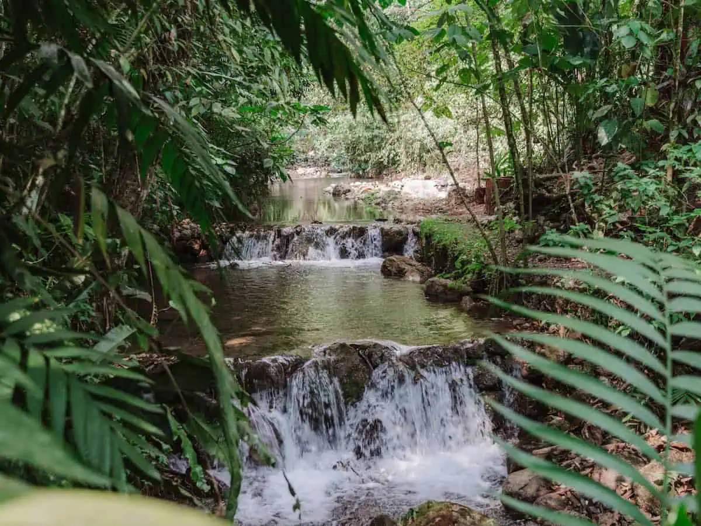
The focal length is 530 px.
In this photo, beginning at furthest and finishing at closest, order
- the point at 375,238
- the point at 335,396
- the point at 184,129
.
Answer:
the point at 375,238 → the point at 335,396 → the point at 184,129

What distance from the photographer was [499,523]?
3586 millimetres

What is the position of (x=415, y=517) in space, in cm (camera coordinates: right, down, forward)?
(41, 162, 337)

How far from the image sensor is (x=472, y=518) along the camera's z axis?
130 inches

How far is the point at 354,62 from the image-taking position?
45.7 inches

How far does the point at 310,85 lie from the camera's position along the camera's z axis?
7.81m

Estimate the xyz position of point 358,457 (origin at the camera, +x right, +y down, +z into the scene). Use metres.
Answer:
(0.08, 1.73, 4.71)

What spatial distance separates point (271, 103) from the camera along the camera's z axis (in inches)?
153

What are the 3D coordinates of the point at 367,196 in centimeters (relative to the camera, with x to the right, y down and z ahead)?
(48, -193, 1522)

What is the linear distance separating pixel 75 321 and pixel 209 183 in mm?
1166

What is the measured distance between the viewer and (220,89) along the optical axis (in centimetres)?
396

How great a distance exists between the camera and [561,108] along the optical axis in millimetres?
7336

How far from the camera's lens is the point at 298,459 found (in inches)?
184

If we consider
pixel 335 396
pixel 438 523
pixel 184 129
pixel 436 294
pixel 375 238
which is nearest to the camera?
pixel 184 129

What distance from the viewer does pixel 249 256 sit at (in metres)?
9.93

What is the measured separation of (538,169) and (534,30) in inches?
120

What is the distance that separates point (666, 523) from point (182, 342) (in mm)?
5292

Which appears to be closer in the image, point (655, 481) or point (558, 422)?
point (655, 481)

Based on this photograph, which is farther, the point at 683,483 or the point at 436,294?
the point at 436,294

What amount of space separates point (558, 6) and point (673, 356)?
16.1 feet

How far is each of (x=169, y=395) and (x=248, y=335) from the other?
4.71 m

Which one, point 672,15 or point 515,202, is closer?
point 672,15

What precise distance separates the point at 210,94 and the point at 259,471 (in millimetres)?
3103
